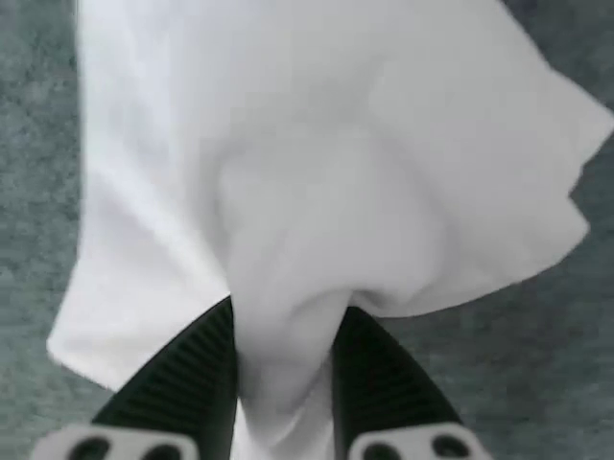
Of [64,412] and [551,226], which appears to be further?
[64,412]

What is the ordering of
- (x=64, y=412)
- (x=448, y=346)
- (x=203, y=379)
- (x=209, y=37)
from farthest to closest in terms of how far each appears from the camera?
(x=64, y=412) → (x=448, y=346) → (x=209, y=37) → (x=203, y=379)

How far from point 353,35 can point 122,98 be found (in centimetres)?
7.9

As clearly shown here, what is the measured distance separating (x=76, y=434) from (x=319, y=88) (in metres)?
0.11

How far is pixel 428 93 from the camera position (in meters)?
0.14

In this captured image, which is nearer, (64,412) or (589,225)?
(589,225)

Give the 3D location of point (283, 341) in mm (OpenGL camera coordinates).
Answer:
(-10, -34, -132)

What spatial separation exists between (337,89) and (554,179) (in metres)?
0.08

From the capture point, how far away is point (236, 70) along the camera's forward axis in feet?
0.45

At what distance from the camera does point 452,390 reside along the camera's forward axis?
0.580 feet

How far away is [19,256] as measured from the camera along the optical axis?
6.38 inches

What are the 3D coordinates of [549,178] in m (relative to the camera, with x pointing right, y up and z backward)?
(0.079, 0.018, -0.148)

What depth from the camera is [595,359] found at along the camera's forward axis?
0.553 feet

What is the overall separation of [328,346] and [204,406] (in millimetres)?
45

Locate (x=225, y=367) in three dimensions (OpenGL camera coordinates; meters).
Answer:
(-0.023, -0.036, -0.113)

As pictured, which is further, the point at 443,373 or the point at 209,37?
the point at 443,373

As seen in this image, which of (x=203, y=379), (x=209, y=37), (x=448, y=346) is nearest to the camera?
(x=203, y=379)

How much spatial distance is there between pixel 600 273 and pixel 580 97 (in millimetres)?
63

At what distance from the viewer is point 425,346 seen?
16.9 centimetres

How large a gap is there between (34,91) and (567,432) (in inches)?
9.43

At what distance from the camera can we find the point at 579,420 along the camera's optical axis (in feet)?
0.59

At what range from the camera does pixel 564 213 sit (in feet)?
0.50

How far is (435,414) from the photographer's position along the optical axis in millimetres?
95
